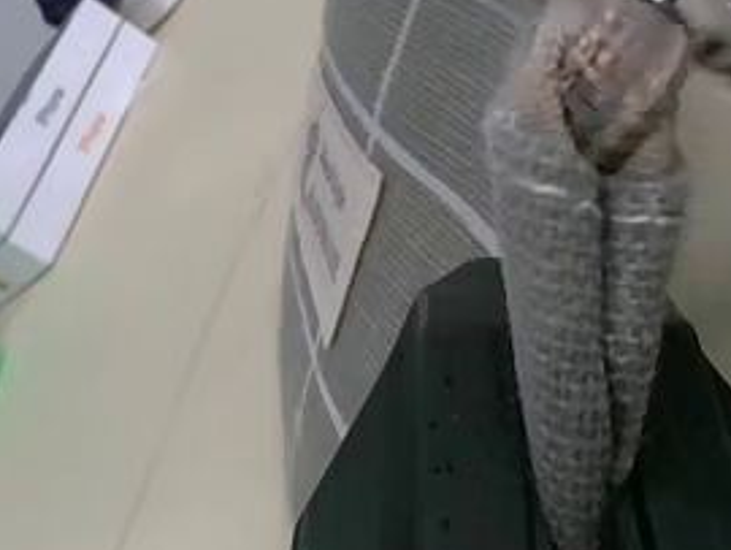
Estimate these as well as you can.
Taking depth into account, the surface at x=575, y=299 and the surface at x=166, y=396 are 28 cm apart.
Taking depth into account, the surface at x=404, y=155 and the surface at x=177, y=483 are 19 cm apart.
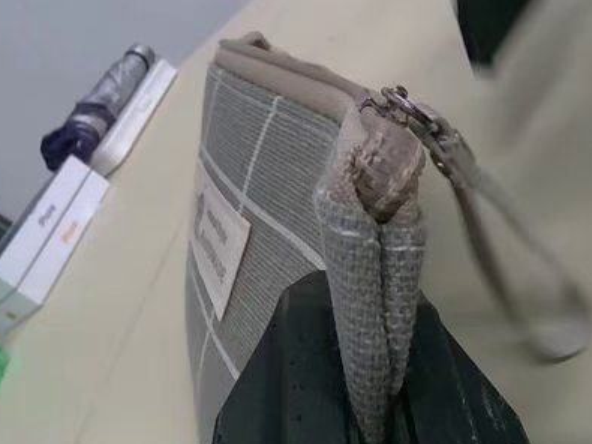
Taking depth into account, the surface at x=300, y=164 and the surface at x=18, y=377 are 40 cm apart.
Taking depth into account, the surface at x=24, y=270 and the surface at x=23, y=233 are 4 cm apart.
